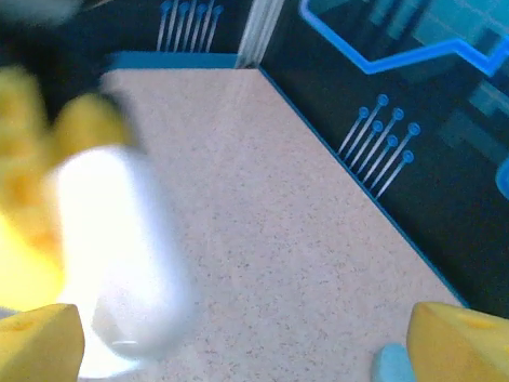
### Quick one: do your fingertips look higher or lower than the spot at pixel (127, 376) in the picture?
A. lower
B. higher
B

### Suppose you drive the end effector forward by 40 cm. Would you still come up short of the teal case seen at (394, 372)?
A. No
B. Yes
A

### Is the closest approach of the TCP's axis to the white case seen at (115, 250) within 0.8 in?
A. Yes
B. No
B

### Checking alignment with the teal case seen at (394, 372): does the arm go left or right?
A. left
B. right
B

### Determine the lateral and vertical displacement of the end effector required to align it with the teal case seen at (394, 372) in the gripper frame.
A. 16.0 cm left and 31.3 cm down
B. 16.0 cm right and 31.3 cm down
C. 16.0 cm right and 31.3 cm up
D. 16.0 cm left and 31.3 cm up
B

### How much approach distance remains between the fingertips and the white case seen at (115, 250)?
1.8 cm

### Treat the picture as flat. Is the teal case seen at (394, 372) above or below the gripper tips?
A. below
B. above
A

